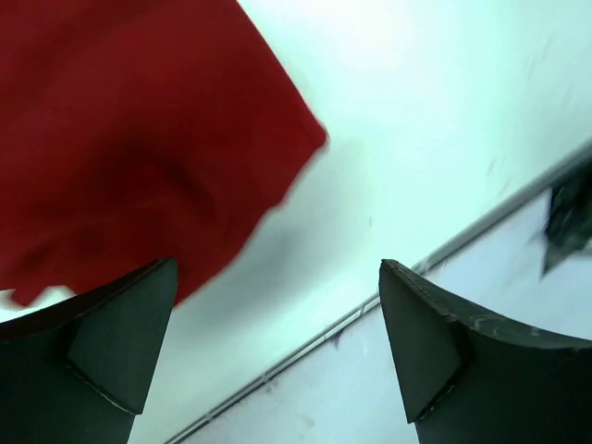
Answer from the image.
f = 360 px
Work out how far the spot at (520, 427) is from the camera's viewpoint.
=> 0.062 metres
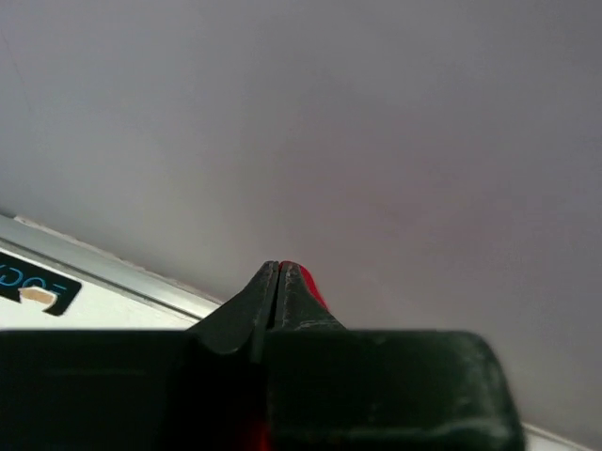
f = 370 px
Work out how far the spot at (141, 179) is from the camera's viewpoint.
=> 0.278 metres
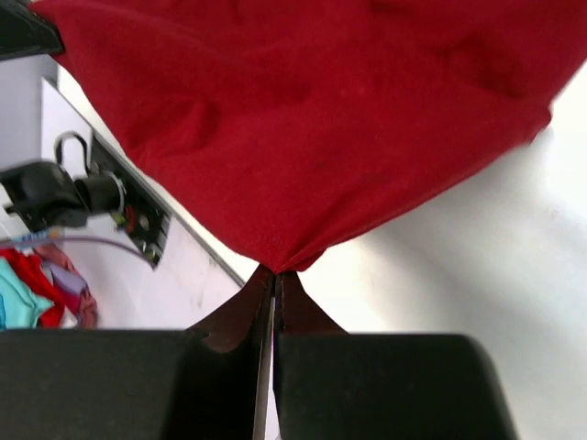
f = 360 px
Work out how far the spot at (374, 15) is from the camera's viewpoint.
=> 0.229 metres
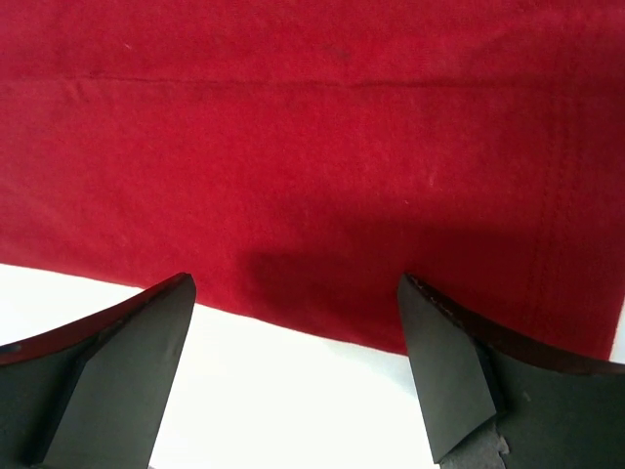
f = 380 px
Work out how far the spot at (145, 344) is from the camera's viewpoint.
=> 0.106 metres
